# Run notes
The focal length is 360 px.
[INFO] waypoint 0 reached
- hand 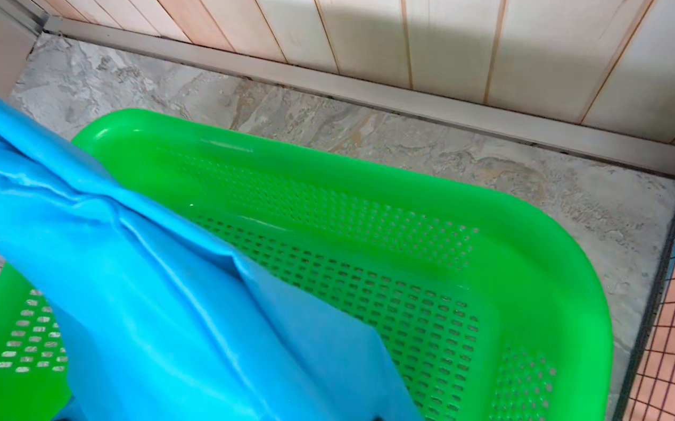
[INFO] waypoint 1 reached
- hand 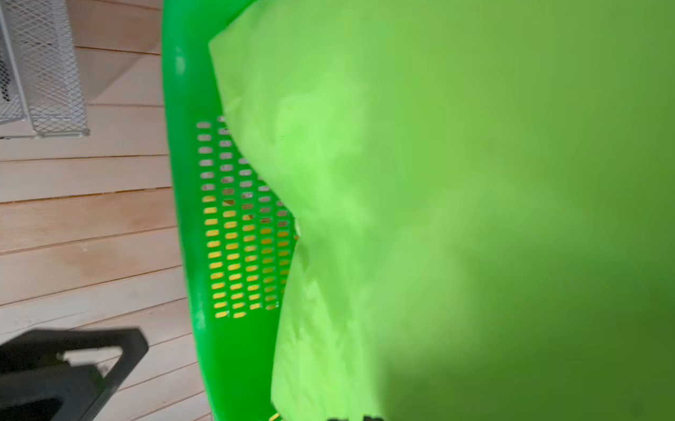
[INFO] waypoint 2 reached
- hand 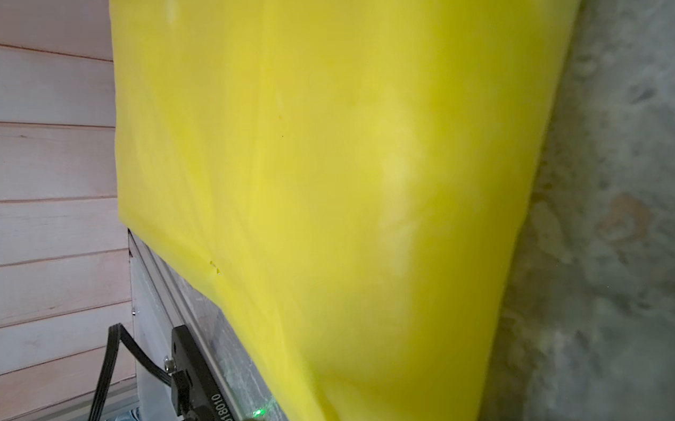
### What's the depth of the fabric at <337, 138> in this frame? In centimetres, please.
7.6 cm

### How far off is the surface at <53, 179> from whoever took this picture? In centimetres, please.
40.8 cm

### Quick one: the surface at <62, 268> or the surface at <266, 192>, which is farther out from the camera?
The surface at <62, 268>

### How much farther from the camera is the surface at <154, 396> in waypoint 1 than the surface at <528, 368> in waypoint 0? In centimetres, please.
50.9 cm

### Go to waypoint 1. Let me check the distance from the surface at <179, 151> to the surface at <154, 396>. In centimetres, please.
65.4 cm

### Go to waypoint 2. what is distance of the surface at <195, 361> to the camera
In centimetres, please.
24.7 cm

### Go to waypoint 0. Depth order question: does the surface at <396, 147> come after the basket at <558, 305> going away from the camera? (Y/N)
Y

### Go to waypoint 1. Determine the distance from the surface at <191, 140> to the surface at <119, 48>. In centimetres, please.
35.5 cm

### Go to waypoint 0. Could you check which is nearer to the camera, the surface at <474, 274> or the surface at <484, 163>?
The surface at <474, 274>

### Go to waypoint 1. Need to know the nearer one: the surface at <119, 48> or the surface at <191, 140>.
The surface at <191, 140>

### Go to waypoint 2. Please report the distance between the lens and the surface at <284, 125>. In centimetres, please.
8.9 cm

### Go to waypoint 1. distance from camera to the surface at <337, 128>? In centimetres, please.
9.5 cm

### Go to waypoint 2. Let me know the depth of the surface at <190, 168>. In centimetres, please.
15.0 cm

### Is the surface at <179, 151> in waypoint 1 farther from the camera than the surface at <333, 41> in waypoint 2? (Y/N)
Y

